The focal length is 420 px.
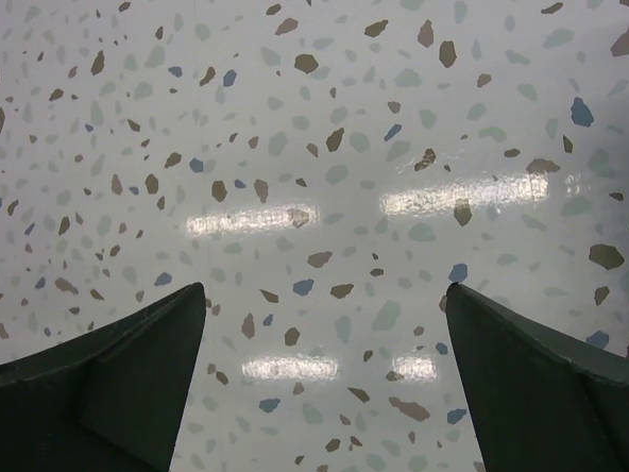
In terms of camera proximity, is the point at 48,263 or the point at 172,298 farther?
the point at 48,263

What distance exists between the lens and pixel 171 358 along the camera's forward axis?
11.8cm

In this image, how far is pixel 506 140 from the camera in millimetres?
295

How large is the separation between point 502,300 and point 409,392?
0.317ft

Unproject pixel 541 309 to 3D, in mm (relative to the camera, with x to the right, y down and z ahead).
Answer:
(158, 51, 283)

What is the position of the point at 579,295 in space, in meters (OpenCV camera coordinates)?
(0.181, 0.040, 0.276)

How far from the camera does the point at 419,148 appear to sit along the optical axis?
31.5cm

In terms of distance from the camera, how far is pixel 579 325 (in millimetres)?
275

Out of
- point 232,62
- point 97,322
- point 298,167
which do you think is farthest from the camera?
point 97,322

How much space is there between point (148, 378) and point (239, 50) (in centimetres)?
33.0

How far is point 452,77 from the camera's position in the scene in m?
0.310

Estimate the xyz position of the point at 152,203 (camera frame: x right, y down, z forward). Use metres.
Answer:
(-0.149, -0.030, 0.389)

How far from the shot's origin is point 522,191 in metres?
0.291

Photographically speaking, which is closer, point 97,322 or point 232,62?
point 232,62

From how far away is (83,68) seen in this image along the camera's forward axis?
0.422 m

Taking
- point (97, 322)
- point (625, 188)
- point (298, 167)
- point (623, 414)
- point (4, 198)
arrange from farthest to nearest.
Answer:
point (4, 198)
point (97, 322)
point (298, 167)
point (625, 188)
point (623, 414)

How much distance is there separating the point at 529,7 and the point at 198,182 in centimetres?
29.3

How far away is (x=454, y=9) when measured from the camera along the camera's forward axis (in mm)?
311

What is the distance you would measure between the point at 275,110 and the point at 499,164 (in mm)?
183

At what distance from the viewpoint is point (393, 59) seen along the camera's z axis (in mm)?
324

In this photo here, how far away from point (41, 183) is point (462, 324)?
0.451 metres

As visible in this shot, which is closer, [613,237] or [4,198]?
[613,237]

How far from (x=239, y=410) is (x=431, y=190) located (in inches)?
9.46
